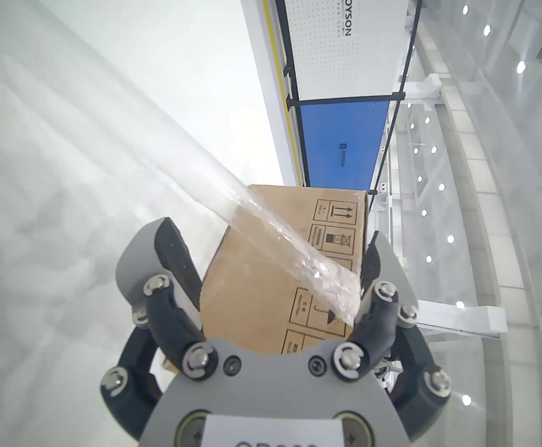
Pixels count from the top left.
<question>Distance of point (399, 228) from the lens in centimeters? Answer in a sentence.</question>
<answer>Looking through the camera, point (399, 228) is about 898 centimeters away.</answer>
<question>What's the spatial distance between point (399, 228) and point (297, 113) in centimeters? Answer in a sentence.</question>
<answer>The vector from point (399, 228) to point (297, 113) has a length of 863 centimeters.</answer>
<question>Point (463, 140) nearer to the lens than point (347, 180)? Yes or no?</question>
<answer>No</answer>
